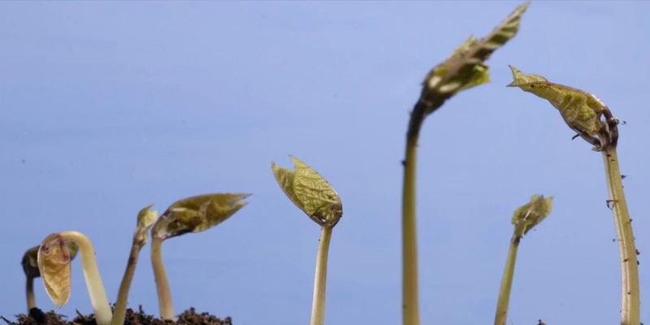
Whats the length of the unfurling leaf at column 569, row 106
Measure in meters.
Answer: around 0.036 m
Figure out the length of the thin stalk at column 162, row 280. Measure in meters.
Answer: around 0.024 m
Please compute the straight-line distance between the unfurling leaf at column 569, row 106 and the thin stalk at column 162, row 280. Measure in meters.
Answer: around 0.127 m
